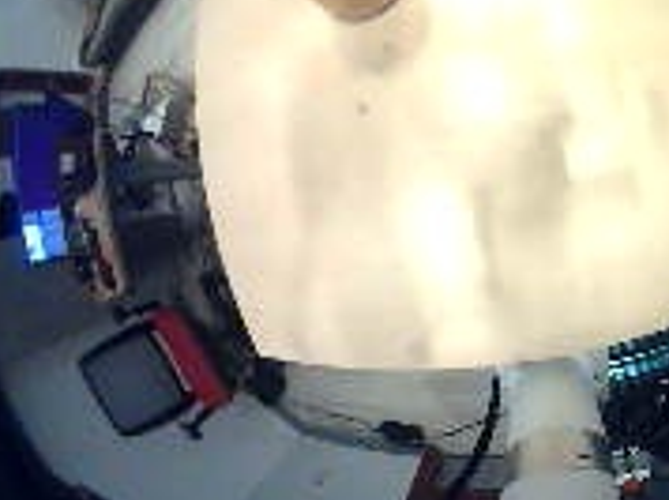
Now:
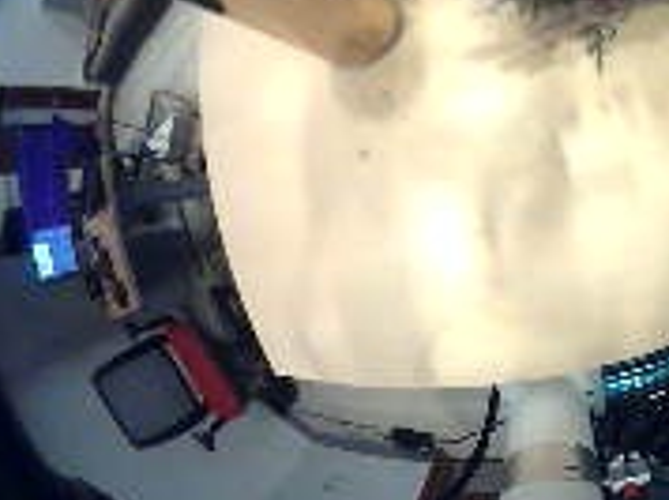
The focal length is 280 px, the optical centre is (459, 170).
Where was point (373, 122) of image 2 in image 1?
[374, 77]
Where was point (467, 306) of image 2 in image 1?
[466, 278]
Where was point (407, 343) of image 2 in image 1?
[403, 320]
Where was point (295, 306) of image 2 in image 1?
[283, 279]
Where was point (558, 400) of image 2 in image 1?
[562, 383]
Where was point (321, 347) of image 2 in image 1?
[312, 324]
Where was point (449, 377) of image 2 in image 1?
[445, 358]
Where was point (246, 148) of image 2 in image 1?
[241, 113]
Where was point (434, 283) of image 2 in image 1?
[431, 253]
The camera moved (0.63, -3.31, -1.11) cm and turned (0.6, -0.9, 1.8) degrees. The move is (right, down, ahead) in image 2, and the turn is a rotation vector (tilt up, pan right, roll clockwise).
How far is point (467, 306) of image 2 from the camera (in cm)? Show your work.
Same point in image 1: (466, 278)
Lens distortion: too large to triangulate
Depth by eye ≈ 27.7 cm
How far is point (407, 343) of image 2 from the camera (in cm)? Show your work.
Same point in image 1: (403, 320)
Lens distortion: too large to triangulate
Depth by eye ≈ 29.4 cm
